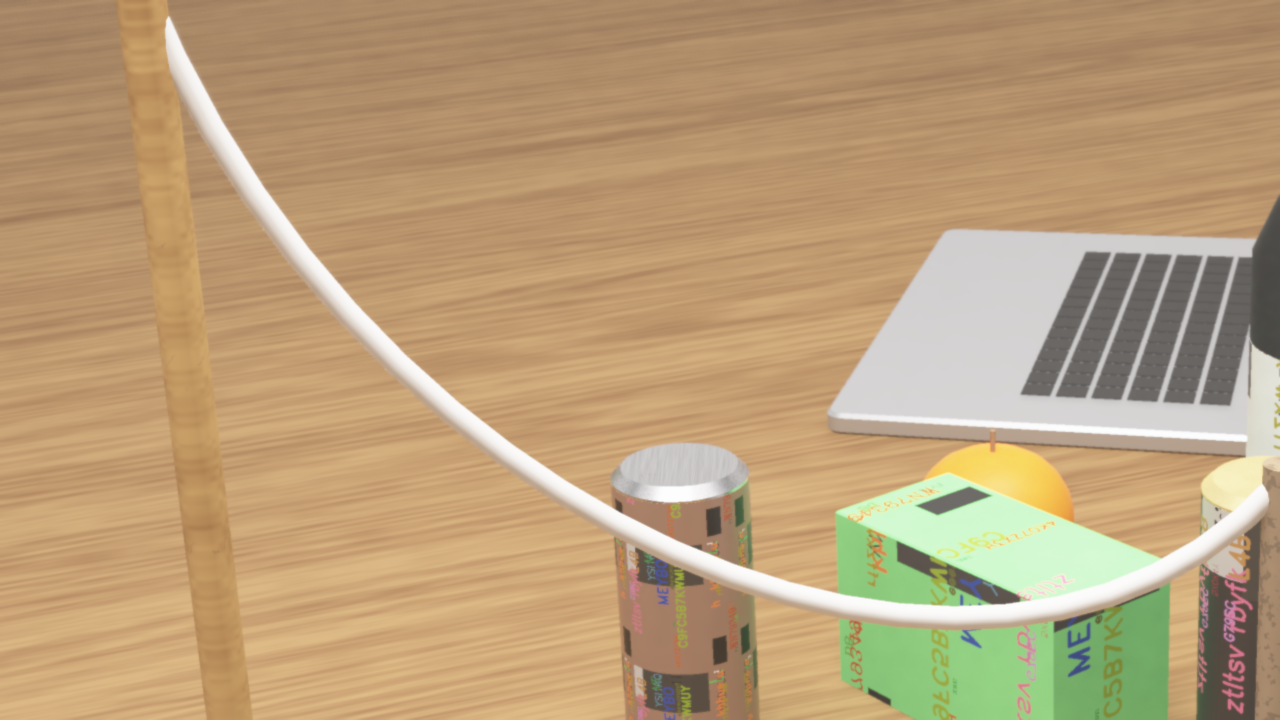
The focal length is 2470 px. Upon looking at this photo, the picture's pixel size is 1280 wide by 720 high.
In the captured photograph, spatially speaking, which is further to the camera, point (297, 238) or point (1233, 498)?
point (1233, 498)

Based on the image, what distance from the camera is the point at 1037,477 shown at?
110.1cm

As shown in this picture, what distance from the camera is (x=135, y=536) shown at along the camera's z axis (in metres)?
1.250

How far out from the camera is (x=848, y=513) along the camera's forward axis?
3.366 ft

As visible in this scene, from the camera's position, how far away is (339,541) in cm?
122.9

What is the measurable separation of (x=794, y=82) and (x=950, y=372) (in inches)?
30.84

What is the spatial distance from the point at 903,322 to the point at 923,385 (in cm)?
11.0

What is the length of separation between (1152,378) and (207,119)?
2.464ft

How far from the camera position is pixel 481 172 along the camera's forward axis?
189.3 cm

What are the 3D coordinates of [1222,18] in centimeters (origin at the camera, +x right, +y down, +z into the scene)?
(53.5, -31.4, 226.7)

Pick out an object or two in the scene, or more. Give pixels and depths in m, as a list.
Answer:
- box [996, 564]: 0.970 m

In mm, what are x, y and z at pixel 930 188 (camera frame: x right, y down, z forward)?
(209, -124, 1780)

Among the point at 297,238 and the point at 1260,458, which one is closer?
the point at 297,238

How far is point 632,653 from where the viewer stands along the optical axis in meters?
0.950

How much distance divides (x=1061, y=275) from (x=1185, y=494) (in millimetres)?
328

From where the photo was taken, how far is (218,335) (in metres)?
1.550

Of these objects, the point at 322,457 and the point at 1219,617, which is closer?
the point at 1219,617

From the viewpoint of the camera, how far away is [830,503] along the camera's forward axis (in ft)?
4.070
